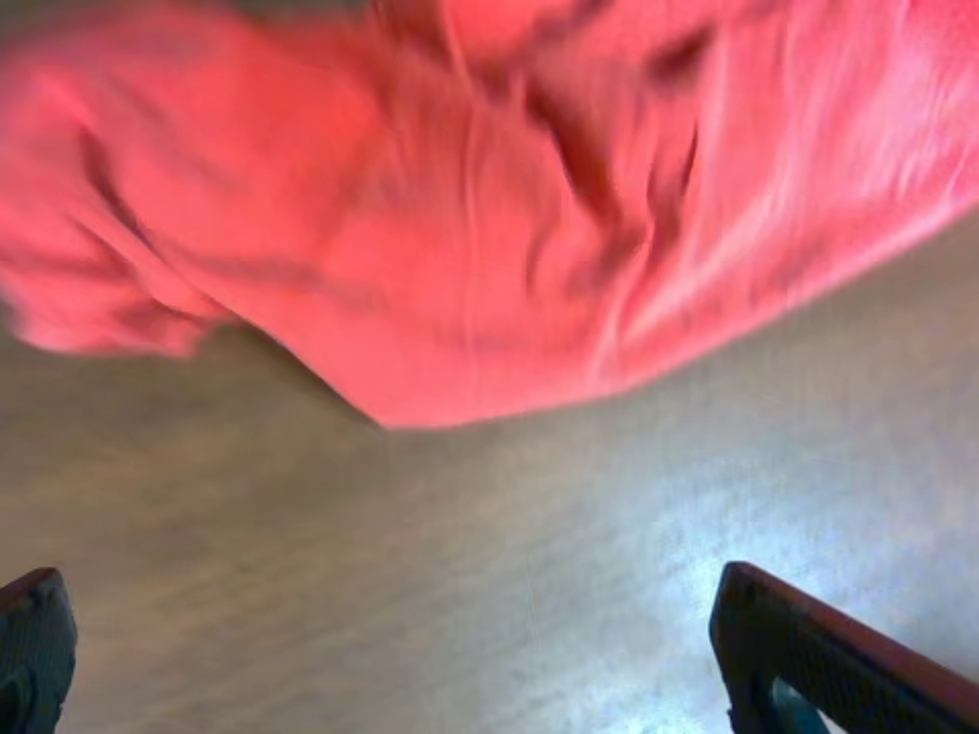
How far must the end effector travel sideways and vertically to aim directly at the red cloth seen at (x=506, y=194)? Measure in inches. I'd say 1.8 inches to the right and 0.6 inches up.
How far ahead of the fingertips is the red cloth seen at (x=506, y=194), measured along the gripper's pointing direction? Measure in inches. 8.5 inches more.
